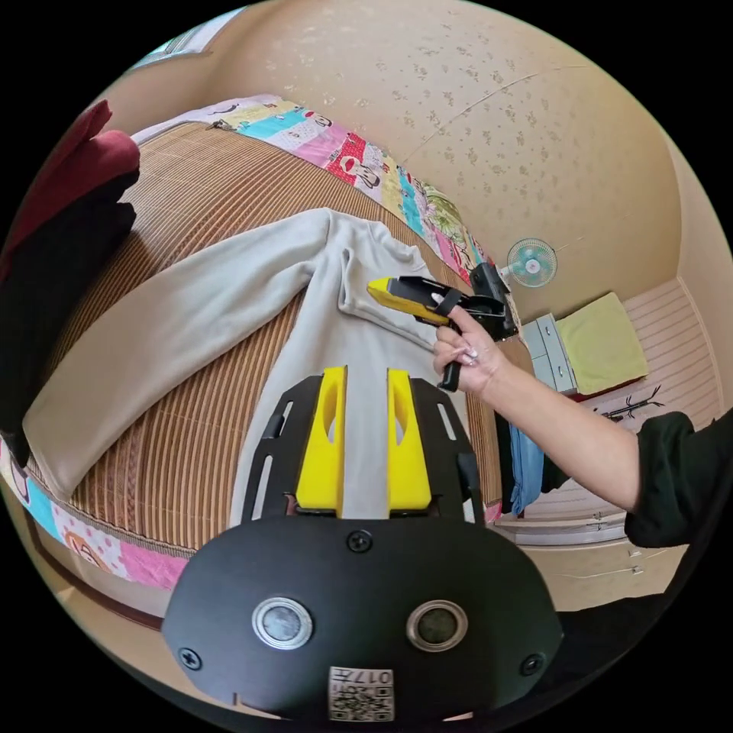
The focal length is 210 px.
Prompt: How far from the camera would you say the surface at (394, 339) is (centimeters)? Number only.
Response: 38.6

Prompt: Okay, the surface at (407, 207) versus the surface at (529, 317): which one's closer to the camera?
Response: surface at (407, 207)

Prompt: depth check: the surface at (195, 257) vs the surface at (447, 249), which is farther
Response: surface at (447, 249)

Prompt: Quick one: the surface at (306, 414) or the surface at (518, 250), which is farther out from the camera?
Response: surface at (518, 250)

Prompt: Work out how far the surface at (518, 250) is from the surface at (394, 339). Measure in centimeters. Number only.
Response: 148.7

